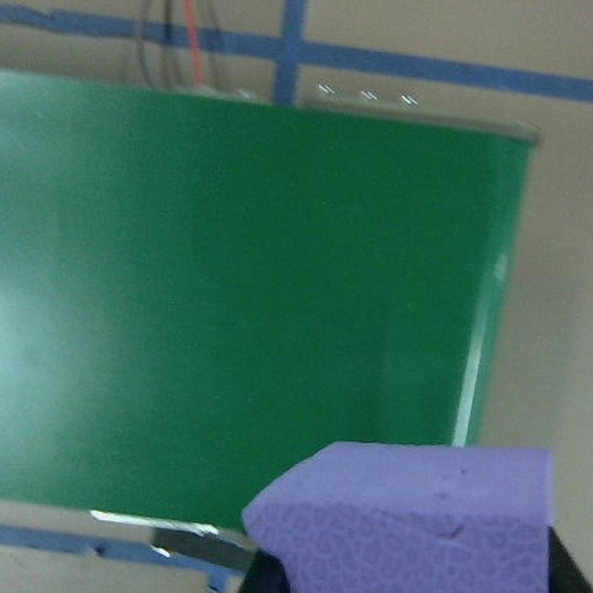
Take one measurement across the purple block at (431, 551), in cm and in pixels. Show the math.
Physical size: about 6.4 cm
Endpoints: (264, 551), (559, 551)
Size in pixels = 559 - 264 = 295 px
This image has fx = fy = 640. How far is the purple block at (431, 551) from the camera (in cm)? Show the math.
Distance from the camera = focal length * physical size / size in pixels = 640 * 6.4 / 295 = 13.9 cm
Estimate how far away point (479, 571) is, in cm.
13.3
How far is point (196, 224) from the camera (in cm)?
21.7
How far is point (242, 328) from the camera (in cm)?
22.0
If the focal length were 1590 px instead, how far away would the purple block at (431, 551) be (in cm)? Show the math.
Distance from the camera = focal length * physical size / size in pixels = 1590 * 6.4 / 295 = 34.5 cm
